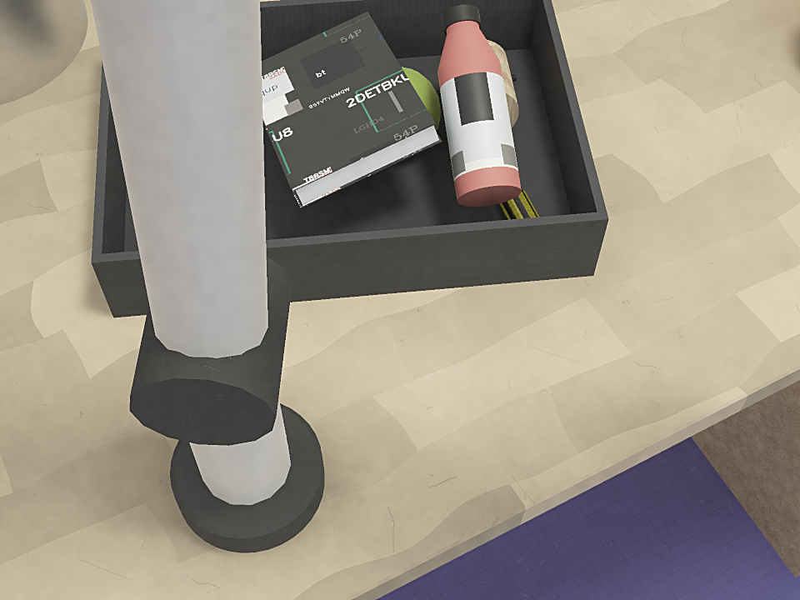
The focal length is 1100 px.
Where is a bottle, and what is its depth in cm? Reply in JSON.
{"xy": [476, 112], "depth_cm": 83.4}
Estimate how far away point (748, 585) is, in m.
1.690
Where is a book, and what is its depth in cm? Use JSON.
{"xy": [341, 110], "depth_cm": 85.2}
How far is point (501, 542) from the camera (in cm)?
172.5
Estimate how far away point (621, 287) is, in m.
0.876
